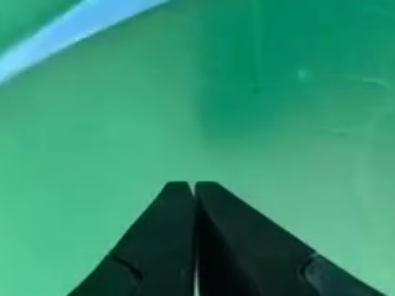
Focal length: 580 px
Okay, how far behind the spot at (144, 248) does the spot at (11, 155) sit? Report lengths in millimetres.
48 millimetres

Is the spot at (67, 54) less than 200 millimetres away from where the picture was taken?
Yes

Is the spot at (78, 268) less than 70 millimetres out from the lens?
No

How much depth separates the spot at (132, 286) from the spot at (372, 16)? Report lengths in millimetres.
33 millimetres

What depth would a depth sensor at the camera report for the spot at (331, 132)? Report lengths in millimetres.
112 millimetres

Estimate the distance that separates the spot at (331, 132) and the spot at (11, 155). Report lengths in millimetres.
67 millimetres

